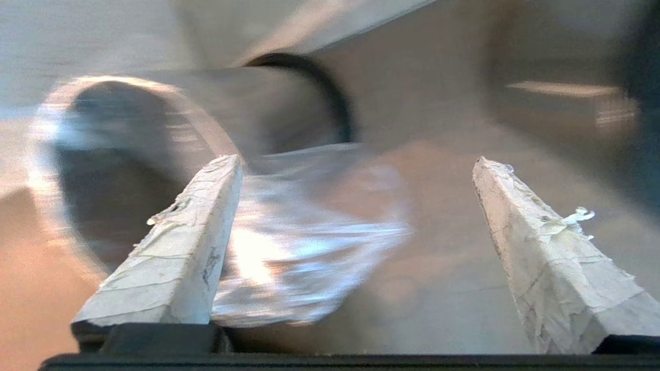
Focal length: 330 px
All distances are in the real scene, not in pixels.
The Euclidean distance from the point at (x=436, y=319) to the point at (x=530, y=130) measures 351 millimetres.
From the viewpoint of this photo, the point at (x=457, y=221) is 524 millimetres away.
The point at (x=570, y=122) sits 442 millimetres from the camera.
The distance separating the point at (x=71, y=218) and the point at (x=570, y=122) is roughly 589 millimetres.
